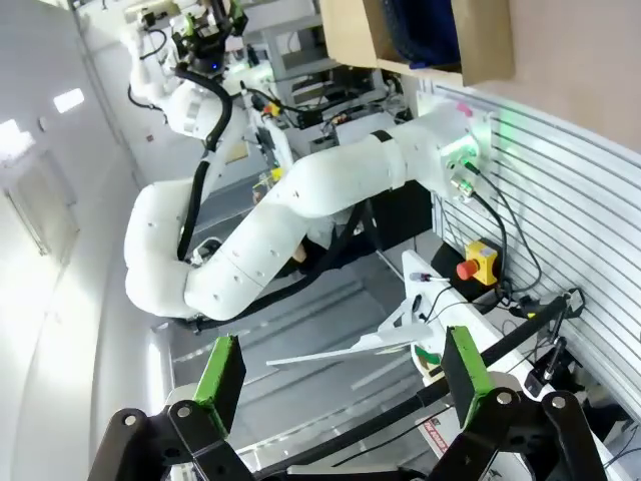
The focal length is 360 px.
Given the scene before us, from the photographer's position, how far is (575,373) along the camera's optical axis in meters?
0.568

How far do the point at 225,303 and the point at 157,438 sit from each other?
1.718 feet

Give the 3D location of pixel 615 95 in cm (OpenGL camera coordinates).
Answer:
(27.9, 14.5, -24.0)

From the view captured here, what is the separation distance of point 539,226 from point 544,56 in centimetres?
35.4

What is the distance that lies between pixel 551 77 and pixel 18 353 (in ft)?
8.368

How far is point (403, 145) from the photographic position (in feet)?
2.011

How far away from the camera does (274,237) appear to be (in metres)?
0.594

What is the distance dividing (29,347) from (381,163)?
2342 mm

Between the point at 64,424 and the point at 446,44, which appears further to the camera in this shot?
the point at 64,424

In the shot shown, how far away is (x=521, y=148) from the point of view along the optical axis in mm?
529

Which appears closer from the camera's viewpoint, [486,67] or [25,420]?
[486,67]

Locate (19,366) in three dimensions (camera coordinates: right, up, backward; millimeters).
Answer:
(-1782, -693, -1551)

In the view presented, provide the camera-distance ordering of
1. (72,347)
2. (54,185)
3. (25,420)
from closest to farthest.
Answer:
(25,420)
(72,347)
(54,185)

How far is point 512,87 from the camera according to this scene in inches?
13.90

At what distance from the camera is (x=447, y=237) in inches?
33.32

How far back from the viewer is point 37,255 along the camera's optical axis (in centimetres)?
215.2

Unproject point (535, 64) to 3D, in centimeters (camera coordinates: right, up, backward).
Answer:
(23.1, 19.8, -30.9)

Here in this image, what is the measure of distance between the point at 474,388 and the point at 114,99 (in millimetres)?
5524

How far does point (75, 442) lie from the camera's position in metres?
1.689

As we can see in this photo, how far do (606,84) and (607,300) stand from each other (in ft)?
1.271

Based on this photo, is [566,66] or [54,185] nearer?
[566,66]

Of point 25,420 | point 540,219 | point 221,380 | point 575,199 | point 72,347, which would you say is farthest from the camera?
point 72,347

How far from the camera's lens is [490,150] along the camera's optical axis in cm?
60.0
